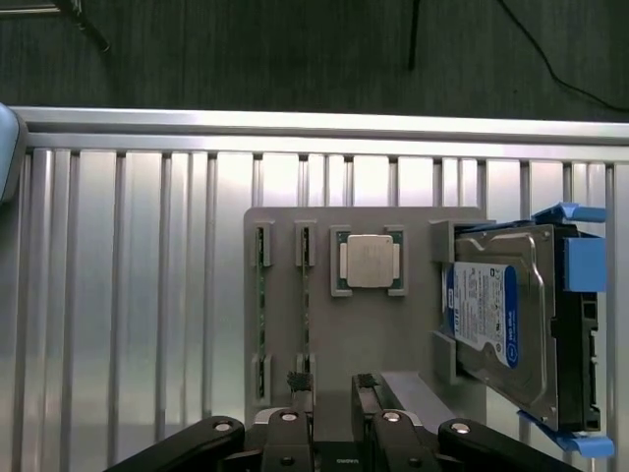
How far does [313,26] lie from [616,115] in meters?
1.035

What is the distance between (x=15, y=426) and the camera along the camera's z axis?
32.2 centimetres

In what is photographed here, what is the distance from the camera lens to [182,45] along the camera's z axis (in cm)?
119.6

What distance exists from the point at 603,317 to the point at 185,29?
4.282 ft

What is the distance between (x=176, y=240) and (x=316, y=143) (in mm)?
148

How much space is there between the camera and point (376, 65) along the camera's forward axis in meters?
1.222

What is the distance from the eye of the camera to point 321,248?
32.9 cm

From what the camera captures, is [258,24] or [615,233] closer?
[615,233]

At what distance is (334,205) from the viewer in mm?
338

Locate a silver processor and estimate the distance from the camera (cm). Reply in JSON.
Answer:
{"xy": [369, 262], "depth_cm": 31.8}

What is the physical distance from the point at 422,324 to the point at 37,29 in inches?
57.75

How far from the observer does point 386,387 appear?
0.311 metres

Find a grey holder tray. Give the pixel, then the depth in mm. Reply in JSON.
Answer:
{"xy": [414, 345], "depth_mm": 331}

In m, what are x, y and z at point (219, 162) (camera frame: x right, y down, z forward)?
(-0.082, -0.068, 0.337)

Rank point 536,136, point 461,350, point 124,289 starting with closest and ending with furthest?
point 461,350
point 124,289
point 536,136

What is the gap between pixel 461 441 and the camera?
0.312 ft

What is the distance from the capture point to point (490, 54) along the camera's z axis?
124.8 centimetres

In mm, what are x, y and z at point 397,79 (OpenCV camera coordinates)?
(266, -512, 1223)

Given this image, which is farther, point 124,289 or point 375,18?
point 375,18
